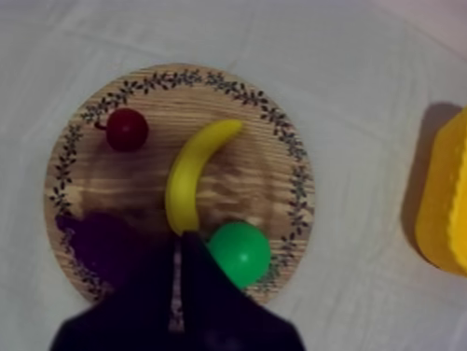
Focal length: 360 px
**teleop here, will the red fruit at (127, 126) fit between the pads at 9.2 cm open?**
Yes

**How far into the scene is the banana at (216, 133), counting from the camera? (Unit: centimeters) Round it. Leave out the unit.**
38

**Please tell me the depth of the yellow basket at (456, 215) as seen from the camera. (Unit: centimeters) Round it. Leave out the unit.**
29

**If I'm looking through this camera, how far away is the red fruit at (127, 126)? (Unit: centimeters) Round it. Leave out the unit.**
37

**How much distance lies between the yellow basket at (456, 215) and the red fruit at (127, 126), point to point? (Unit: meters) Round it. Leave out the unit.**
0.36

